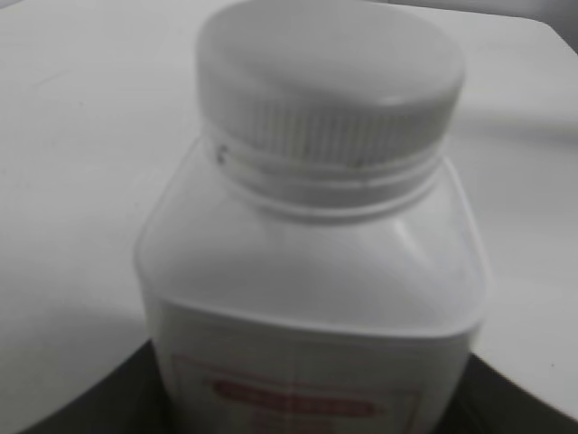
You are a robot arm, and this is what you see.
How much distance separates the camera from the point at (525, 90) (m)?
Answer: 0.353
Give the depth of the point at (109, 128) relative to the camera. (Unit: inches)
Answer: 10.0
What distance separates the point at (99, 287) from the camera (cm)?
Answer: 16.3
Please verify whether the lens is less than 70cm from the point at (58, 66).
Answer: Yes
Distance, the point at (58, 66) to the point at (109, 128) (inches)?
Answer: 4.1
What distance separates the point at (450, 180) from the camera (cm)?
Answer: 25.3
